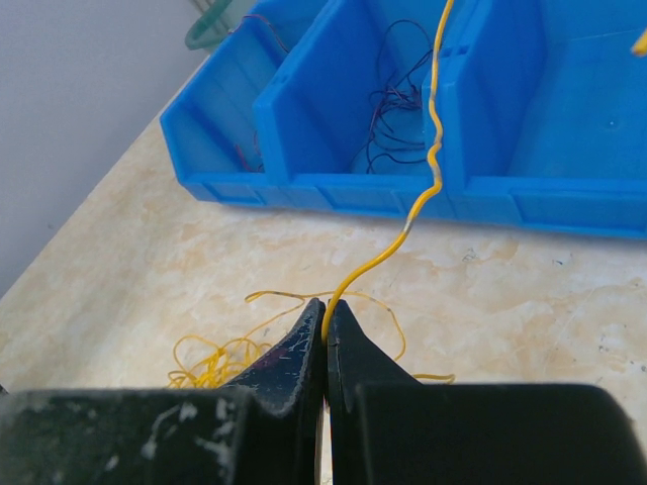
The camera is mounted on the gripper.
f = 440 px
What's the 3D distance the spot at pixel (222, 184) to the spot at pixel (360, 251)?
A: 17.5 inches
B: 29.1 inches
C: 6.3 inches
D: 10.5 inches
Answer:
C
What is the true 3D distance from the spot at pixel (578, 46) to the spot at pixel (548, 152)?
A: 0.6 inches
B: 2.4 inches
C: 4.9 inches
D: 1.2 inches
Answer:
C
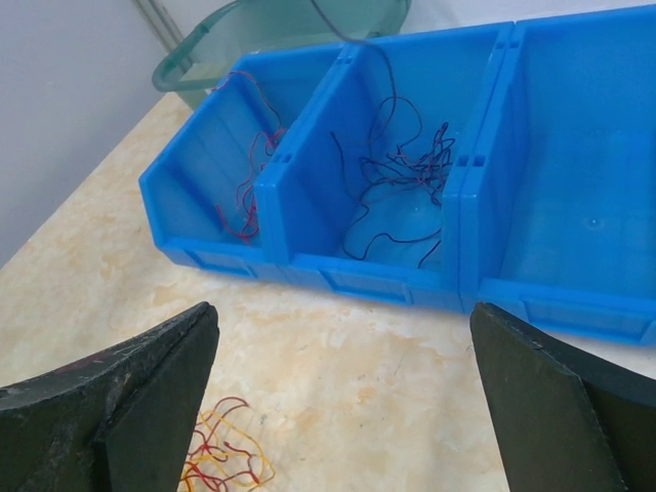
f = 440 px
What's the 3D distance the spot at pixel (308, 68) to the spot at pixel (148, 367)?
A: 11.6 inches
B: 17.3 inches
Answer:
B
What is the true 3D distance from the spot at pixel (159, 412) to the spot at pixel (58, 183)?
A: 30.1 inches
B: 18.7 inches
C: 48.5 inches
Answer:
A
